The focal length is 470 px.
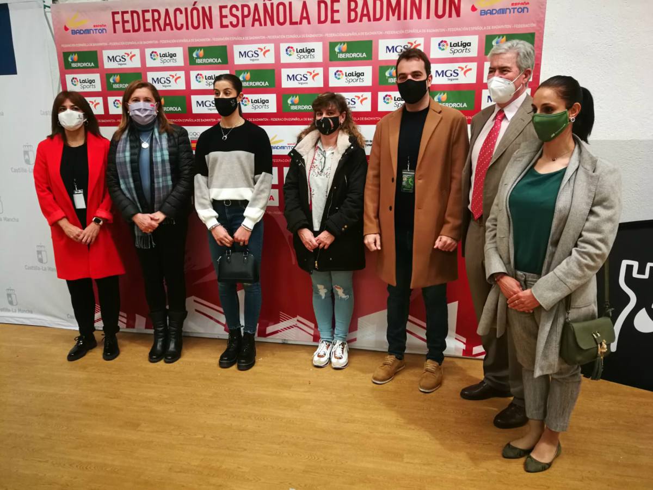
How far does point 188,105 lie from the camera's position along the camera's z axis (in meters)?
3.30

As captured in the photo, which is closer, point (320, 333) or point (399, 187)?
point (399, 187)

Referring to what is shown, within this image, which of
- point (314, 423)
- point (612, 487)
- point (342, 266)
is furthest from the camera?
point (342, 266)

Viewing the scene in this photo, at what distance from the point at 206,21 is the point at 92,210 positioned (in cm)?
147

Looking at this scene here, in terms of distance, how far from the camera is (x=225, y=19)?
3117 millimetres

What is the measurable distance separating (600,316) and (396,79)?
5.44ft

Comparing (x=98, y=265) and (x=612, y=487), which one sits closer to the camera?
(x=612, y=487)

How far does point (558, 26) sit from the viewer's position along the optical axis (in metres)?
2.77

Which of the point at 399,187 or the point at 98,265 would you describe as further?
the point at 98,265

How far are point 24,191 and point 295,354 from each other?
2.45m

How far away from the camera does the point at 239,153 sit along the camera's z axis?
288cm

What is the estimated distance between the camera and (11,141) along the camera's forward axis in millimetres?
3580

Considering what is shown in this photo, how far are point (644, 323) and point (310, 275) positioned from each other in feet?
6.76

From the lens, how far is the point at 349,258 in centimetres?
293

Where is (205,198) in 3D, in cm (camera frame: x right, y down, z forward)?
(-77, -29, 298)

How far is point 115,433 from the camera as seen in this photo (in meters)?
2.43

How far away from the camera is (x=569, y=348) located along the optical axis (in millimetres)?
1885

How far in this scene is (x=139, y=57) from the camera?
130 inches

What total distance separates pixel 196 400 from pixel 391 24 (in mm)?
2551

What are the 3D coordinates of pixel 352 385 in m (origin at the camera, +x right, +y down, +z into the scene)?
(0.16, 0.86, 2.88)

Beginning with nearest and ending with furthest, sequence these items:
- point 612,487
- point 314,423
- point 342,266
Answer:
point 612,487, point 314,423, point 342,266

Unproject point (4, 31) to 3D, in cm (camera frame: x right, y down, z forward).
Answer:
(-235, -155, 342)

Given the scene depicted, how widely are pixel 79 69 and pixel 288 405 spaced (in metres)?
2.78
